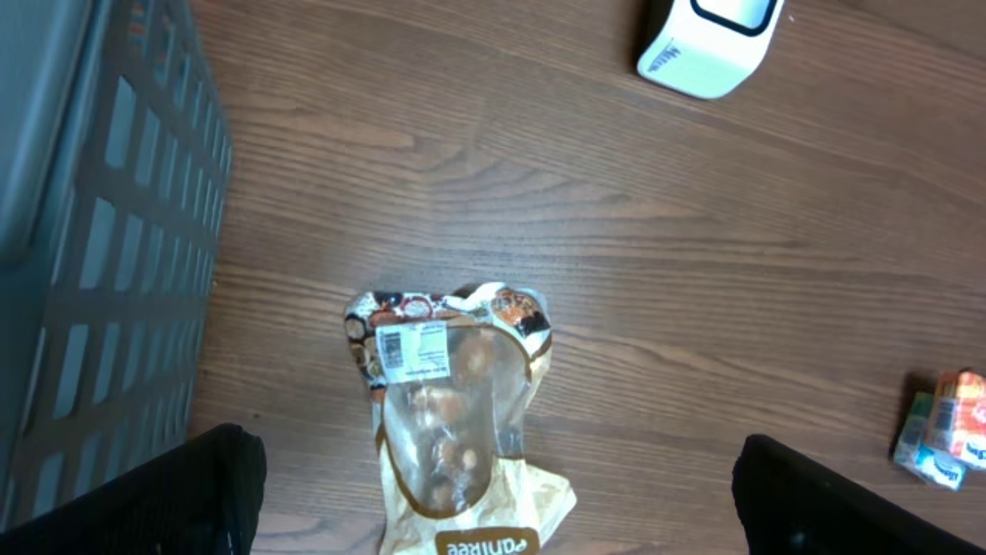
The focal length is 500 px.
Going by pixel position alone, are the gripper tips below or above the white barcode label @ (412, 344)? below
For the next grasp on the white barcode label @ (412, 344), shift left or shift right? left
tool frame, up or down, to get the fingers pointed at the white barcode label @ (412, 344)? down
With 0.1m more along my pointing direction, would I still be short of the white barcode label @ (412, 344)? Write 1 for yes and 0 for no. 1
